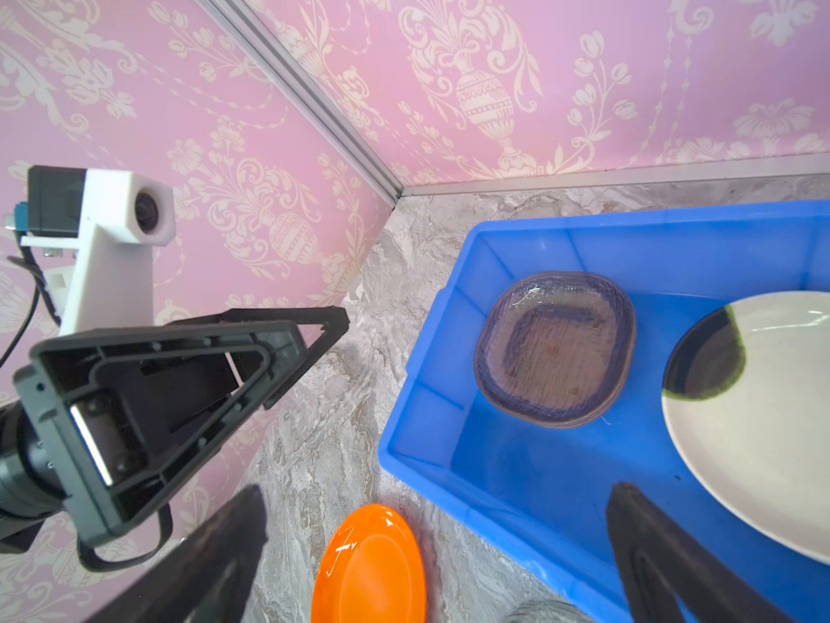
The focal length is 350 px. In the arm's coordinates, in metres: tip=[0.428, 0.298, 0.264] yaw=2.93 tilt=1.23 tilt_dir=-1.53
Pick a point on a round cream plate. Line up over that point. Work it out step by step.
Round cream plate: pixel (796, 379)
Spot straight below the gripper: (627, 567)
Offset right in the picture ≈ 0.139 m
Offset up in the picture ≈ 0.087 m
Picture right, in the arm's axes = (cos(yaw), sin(yaw)) = (cos(2.93), sin(2.93)) = (-0.978, 0.210)
Picture up, in the arm's axes = (-sin(yaw), cos(yaw)) = (-0.210, -0.978)
Move = offset right × picture right + offset up × picture up = 0.139 × (-0.978, 0.210) + 0.087 × (-0.210, -0.978) = (-0.154, -0.056) m
Goal = tip + move = (0.428, 0.298) + (-0.154, -0.056) = (0.274, 0.242) m
Length of the move = √((-0.154)² + (-0.056)²) = 0.164 m
Lined up before the move (within 0.02 m)? 0.164 ≥ 0.02, so no
